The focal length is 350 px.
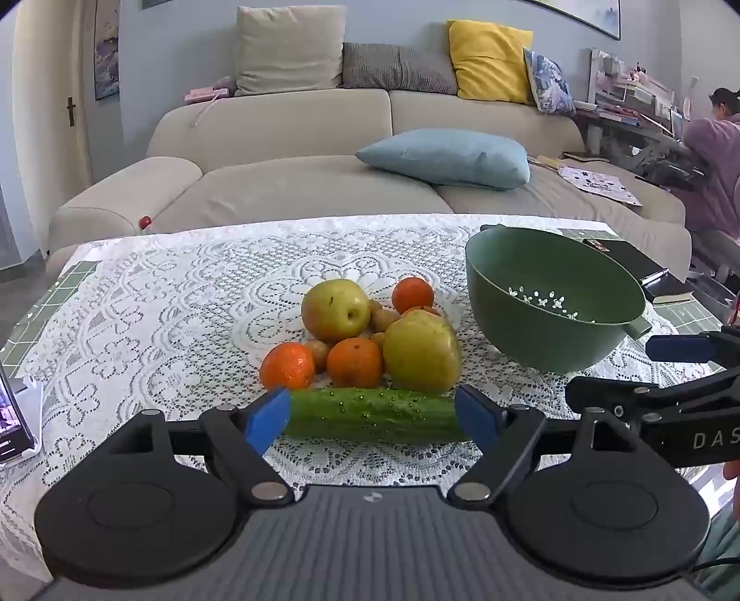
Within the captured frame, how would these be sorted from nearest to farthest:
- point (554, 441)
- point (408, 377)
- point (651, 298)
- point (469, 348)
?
point (554, 441) → point (408, 377) → point (469, 348) → point (651, 298)

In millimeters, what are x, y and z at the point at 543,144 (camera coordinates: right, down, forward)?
(796, -762, 1321)

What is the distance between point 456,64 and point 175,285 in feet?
4.728

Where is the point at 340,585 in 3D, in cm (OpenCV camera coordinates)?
(-0.5, 4.1, 3.9)

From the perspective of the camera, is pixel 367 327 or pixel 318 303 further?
pixel 367 327

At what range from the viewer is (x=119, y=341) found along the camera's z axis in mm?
322

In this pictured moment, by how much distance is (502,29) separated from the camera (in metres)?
1.095

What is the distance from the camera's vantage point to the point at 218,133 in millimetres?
1107

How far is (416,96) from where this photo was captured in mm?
1206

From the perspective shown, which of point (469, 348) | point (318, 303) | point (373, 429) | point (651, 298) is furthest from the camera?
point (651, 298)

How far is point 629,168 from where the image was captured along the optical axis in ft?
4.088

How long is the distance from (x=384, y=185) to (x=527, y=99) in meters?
1.084

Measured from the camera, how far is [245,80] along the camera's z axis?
3.600 ft

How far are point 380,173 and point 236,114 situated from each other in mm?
708

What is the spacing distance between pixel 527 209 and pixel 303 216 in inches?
20.41

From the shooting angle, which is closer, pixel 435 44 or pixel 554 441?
pixel 554 441

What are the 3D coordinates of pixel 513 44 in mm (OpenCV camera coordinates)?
(646, -1204, 1124)

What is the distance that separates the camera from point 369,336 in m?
0.327

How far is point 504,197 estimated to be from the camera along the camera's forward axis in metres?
0.784

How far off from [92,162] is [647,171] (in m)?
3.771

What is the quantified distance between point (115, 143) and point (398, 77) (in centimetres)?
221.1

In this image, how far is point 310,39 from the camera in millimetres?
1051
